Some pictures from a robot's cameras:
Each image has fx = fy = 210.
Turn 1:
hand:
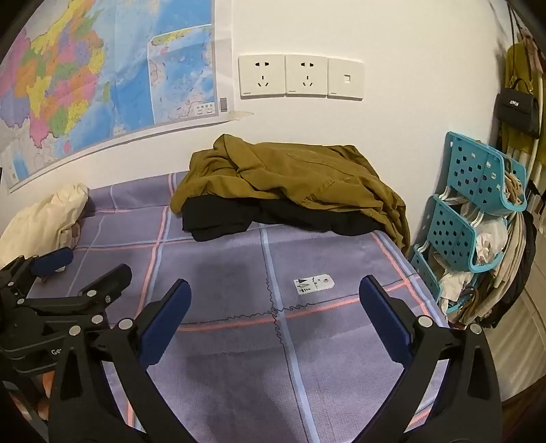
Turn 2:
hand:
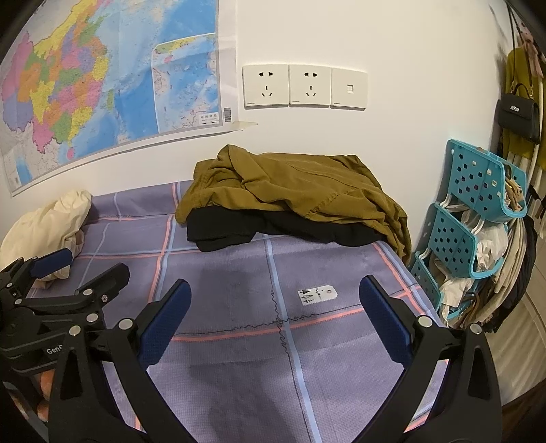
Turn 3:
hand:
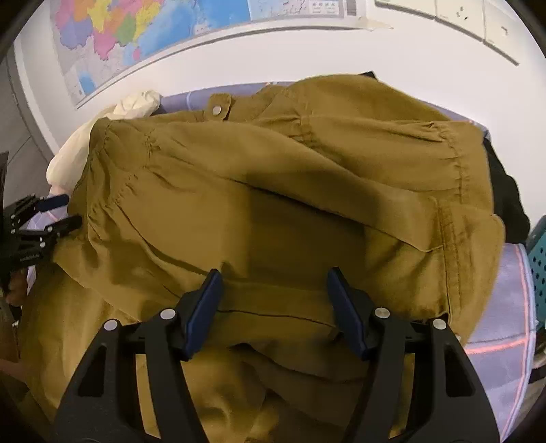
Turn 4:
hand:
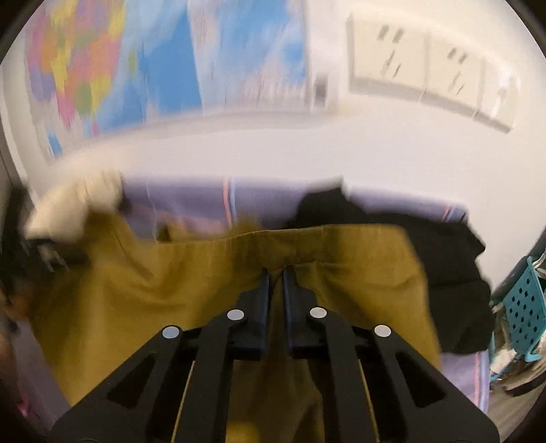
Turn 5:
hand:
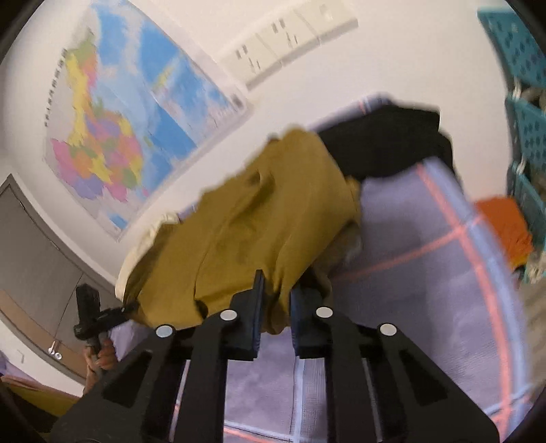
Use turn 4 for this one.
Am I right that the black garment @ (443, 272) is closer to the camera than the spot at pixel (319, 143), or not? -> yep
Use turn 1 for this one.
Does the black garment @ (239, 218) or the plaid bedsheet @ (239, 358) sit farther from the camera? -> the black garment
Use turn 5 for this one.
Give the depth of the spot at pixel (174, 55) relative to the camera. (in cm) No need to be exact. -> 28 cm
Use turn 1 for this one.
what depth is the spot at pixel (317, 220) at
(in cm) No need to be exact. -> 30 cm
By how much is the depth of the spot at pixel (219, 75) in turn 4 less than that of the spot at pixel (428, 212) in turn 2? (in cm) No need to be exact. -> 32 cm
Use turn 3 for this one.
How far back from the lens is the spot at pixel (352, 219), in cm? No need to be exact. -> 12 cm
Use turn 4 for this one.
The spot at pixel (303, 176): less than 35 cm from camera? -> yep
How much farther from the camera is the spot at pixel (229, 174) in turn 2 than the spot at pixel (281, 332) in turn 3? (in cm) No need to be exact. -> 23 cm
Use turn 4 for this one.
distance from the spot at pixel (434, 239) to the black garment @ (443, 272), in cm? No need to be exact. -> 5 cm
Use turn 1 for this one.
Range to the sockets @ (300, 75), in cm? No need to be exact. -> 31 cm
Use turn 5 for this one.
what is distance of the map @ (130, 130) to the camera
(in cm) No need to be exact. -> 41 cm
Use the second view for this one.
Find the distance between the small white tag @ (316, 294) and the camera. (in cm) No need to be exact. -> 24 cm
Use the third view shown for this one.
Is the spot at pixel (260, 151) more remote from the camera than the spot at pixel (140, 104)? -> nope
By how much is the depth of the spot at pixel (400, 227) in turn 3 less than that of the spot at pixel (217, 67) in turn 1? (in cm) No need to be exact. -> 18 cm
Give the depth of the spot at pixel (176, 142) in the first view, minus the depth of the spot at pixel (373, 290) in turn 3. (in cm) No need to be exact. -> 26 cm
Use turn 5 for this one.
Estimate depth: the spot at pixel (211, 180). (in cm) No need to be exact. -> 50 cm
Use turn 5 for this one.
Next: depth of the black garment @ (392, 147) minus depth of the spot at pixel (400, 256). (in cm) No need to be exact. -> 6 cm
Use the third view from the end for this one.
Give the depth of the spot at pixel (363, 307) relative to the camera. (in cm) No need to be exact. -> 7 cm
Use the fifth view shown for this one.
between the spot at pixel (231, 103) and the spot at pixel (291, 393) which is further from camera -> the spot at pixel (231, 103)
